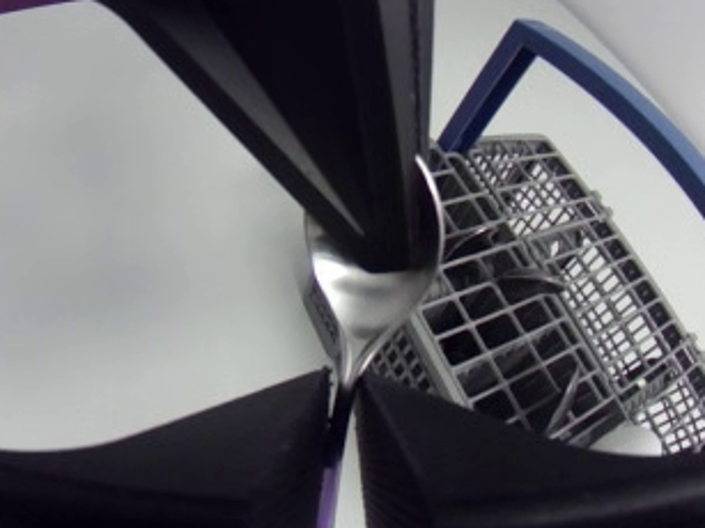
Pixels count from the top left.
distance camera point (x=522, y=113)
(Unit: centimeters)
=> 52.3 cm
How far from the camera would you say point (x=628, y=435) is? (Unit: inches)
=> 6.6 in
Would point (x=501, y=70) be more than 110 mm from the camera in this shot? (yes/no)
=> yes
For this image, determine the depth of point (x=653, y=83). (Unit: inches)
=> 25.7 in
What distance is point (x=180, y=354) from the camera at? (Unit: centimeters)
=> 29.9 cm
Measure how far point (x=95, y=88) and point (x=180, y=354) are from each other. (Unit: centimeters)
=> 26.6 cm
